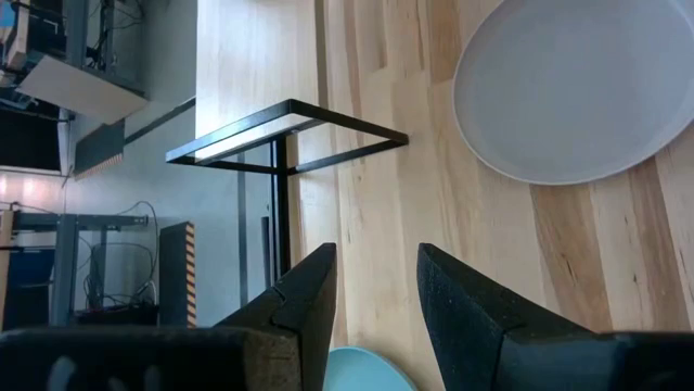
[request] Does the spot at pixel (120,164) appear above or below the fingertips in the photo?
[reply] In the photo, the spot at pixel (120,164) is above the fingertips.
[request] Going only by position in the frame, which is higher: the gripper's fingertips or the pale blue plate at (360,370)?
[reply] In the frame, the gripper's fingertips appear higher than the pale blue plate at (360,370).
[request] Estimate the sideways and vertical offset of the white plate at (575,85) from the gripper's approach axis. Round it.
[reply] The in-plane displacement from the gripper axis to the white plate at (575,85) amounts to 18 centimetres right and 4 centimetres up.
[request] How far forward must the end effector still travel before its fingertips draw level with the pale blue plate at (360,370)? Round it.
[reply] The pale blue plate at (360,370) is 22 centimetres ahead.
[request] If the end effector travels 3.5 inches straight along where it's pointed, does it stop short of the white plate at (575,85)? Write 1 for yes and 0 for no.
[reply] 1
